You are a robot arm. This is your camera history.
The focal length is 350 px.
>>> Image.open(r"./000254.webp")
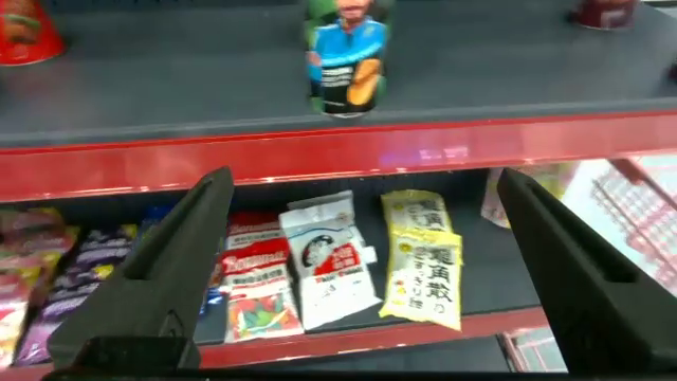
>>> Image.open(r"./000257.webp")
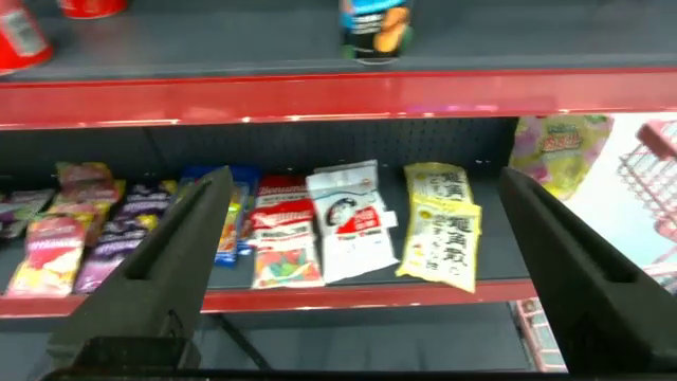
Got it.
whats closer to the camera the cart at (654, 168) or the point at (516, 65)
the point at (516, 65)
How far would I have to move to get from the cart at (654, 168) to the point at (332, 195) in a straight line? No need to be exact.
about 21 inches
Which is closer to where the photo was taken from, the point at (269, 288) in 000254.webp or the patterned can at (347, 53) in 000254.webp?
the patterned can at (347, 53) in 000254.webp
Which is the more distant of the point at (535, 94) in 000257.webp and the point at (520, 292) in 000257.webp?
the point at (520, 292) in 000257.webp
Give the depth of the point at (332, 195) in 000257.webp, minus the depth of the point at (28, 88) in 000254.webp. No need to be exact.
14 inches
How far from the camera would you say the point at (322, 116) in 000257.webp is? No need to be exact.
about 12 inches
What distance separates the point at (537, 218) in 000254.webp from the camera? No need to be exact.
about 4 inches
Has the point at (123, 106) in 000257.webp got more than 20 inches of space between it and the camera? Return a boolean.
false
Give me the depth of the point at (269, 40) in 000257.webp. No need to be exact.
about 14 inches
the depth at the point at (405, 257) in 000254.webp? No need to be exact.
about 25 inches
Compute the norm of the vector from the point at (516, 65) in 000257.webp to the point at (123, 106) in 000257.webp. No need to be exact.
about 14 inches
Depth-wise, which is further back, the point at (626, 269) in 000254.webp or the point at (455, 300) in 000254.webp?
the point at (455, 300) in 000254.webp
